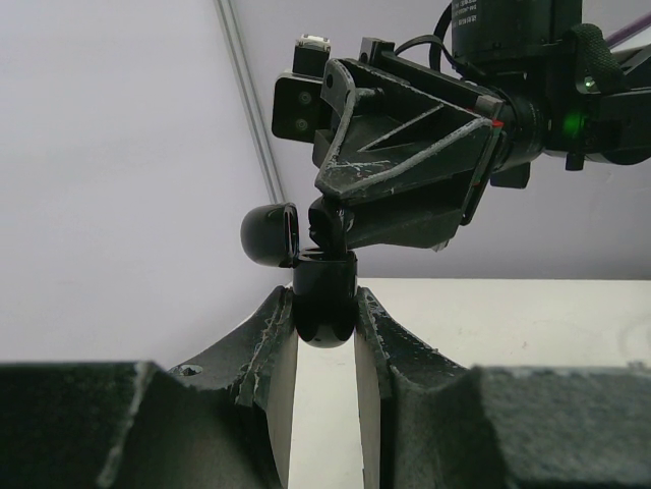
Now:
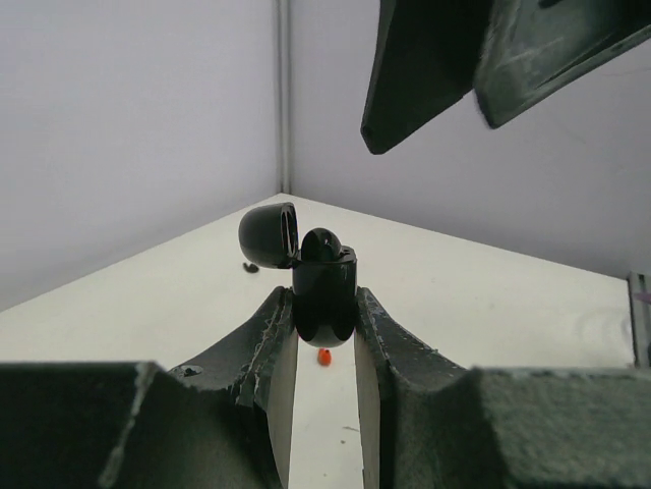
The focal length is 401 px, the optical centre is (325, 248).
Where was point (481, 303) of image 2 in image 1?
[513, 344]
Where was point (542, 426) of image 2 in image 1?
on the gripper
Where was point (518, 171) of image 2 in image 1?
[511, 202]
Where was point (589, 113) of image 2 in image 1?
hidden
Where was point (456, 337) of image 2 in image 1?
hidden
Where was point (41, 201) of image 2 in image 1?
[77, 354]
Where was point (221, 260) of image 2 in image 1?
hidden
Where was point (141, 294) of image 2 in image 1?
hidden
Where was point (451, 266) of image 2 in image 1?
[474, 312]
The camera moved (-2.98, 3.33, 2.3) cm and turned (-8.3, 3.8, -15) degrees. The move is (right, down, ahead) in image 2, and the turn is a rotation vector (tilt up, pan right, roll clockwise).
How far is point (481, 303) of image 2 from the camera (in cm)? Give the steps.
Match in image 1: (513, 344)
Lens distortion: small
With the camera's turn undone = (513, 344) rotated by (8.3, -3.8, 15) degrees = (455, 322)
Parallax in x = 455 − 481 = -26 px
Pixels from centre = 455 − 325 = 130 px
Depth = (focal length × move right − pixels from centre × move ahead) / parallax = (401 × (-2.98) − 130 × 2.3) / (-26) = (-1194.98 − 299) / (-26) = -1493.98 / (-26) = 57.5 cm
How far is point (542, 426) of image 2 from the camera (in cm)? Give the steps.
Match in image 1: it moves with the camera, so can't triangulate
Depth ≈ 3.1 cm
